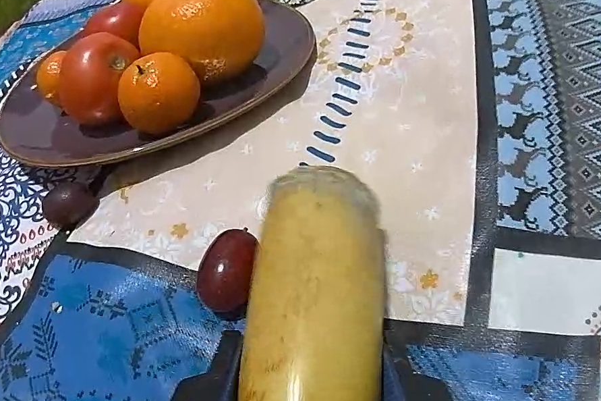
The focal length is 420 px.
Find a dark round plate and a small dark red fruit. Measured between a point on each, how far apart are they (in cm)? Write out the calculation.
Dark round plate: pixel (36, 132), depth ≈ 19.2 cm
Small dark red fruit: pixel (223, 285), depth ≈ 12.6 cm
Offset across the image ≈ 14.6 cm
Depth offset = 19.2 - 12.6 = 6.6 cm
Total distance = √(offset across the image² + depth offset²) = √(14.6² + 6.6²) = 16.0 cm
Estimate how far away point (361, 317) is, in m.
0.104
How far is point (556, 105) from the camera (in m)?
0.136
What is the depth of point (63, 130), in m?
0.198
